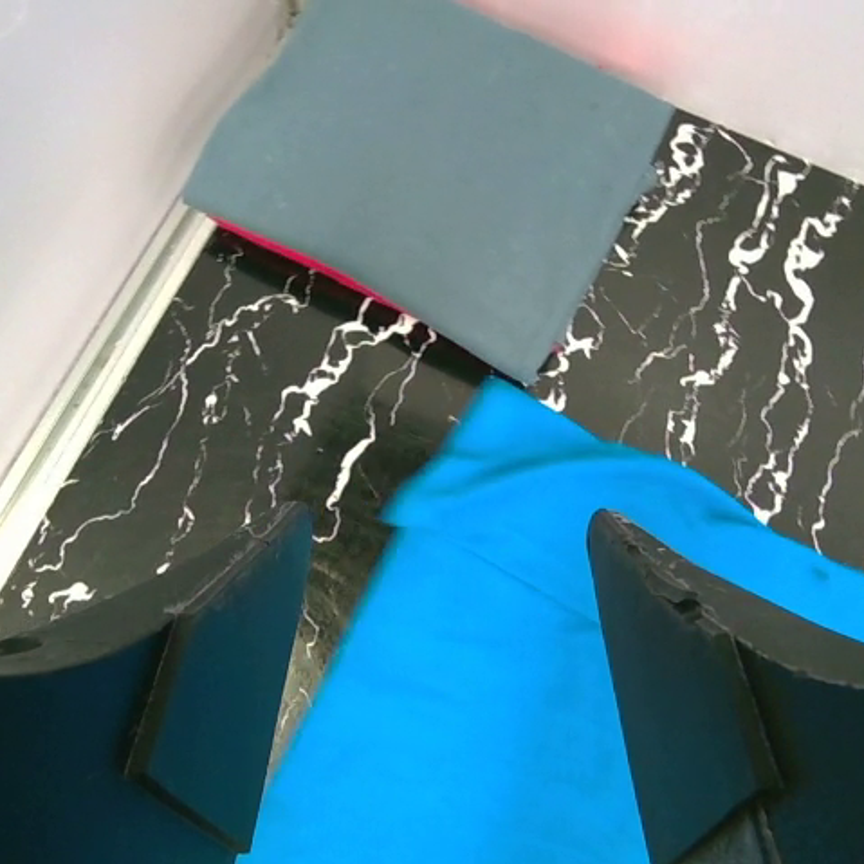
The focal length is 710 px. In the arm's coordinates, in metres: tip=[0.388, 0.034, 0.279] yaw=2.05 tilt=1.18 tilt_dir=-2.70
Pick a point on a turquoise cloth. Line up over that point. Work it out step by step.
Turquoise cloth: at (460, 740)
Where the gripper would land: (406, 613)
Offset right in the image ~ 0.032 m
Offset up in the image ~ -0.067 m
Image right, in the arm's axes = (cos(yaw), sin(yaw)) = (cos(2.05), sin(2.05)) = (-0.461, 0.887)
Image up, in the arm's axes = (-sin(yaw), cos(yaw)) = (-0.887, -0.461)
Move = offset right * image right + offset up * image up = 0.032 * (-0.461, 0.887) + (-0.067) * (-0.887, -0.461) = (0.045, 0.059) m
New position = tip + move = (0.388, 0.034) + (0.045, 0.059) = (0.433, 0.093) m
Length of the move = sqrt(0.045**2 + 0.059**2) = 0.074 m
Lined up before the move (within 0.02 m)? 0.074 >= 0.02, so no
